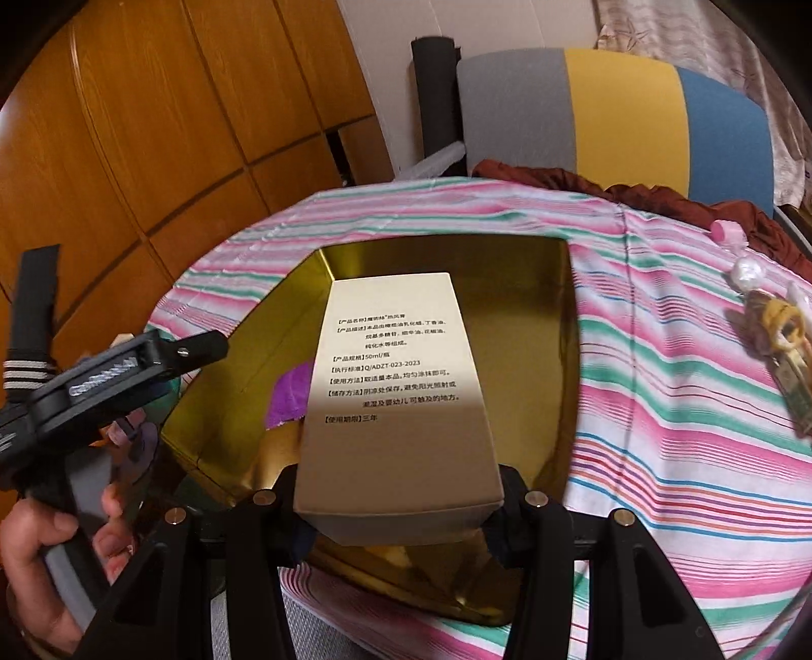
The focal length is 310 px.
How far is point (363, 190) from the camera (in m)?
0.639
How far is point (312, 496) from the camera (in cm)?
7.3
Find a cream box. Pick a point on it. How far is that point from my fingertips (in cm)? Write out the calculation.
Where the fingertips would meet: pixel (401, 440), depth ≈ 12.9 cm
Cream box: pixel (396, 386), depth ≈ 9.3 cm
Forward = object depth - fingertip depth = 9.3 - 12.9 = -3.6 cm
Right of the fingertips ≈ -0.2 cm
Down from the fingertips ≈ -2.7 cm
Straight-line distance = sqrt(forward^2 + right^2 + down^2) = sqrt((-3.6)^2 + (-0.2)^2 + (-2.7)^2) = 4.5 cm
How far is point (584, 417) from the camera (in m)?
0.167
